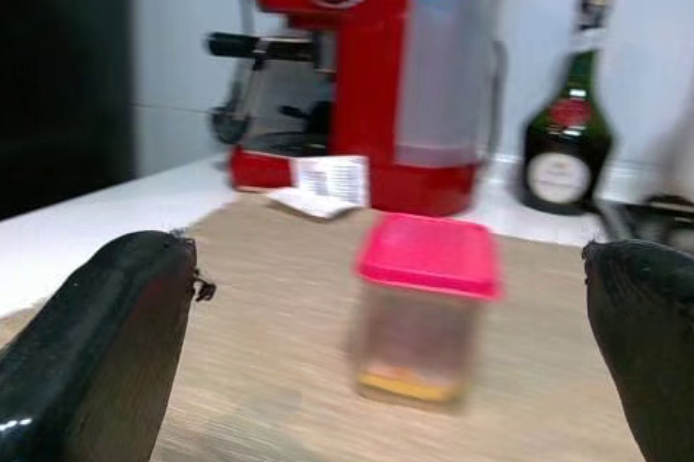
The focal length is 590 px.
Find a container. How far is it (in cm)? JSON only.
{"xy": [427, 268], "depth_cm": 25.3}
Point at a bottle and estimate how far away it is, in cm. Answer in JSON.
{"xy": [567, 139], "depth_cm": 61.9}
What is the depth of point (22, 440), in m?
0.055
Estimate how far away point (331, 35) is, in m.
0.629
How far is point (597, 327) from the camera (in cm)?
10.0
